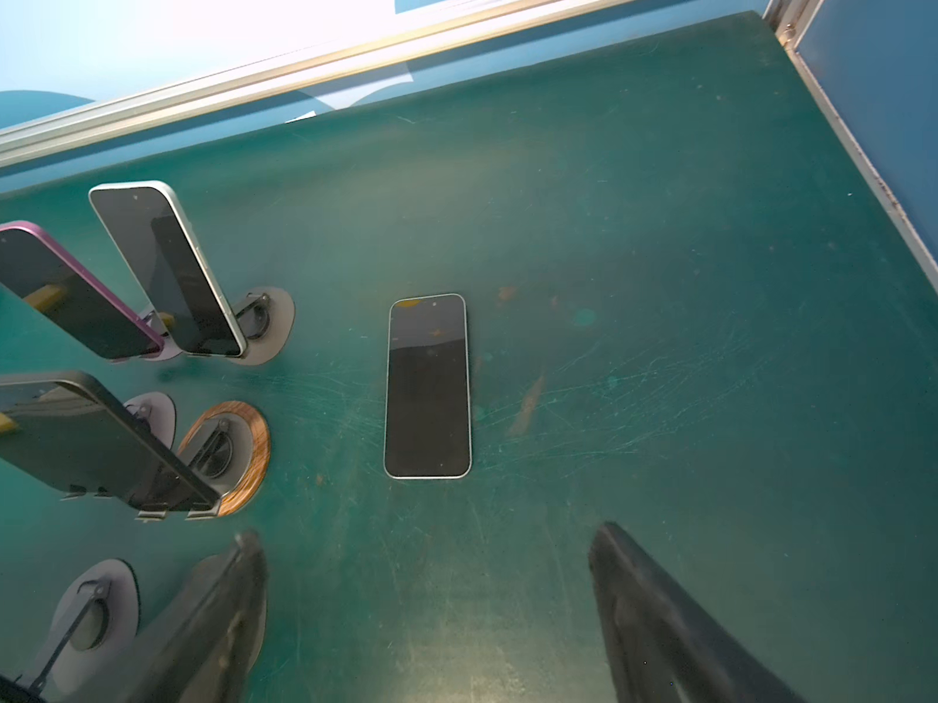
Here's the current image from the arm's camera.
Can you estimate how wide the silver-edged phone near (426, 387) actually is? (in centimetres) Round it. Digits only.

7

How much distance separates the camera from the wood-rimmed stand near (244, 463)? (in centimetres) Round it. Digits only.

34

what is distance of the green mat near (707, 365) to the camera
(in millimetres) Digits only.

295

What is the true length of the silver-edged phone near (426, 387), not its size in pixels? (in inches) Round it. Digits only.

6

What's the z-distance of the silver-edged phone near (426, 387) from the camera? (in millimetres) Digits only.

334

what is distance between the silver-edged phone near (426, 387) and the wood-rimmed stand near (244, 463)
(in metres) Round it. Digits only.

0.17

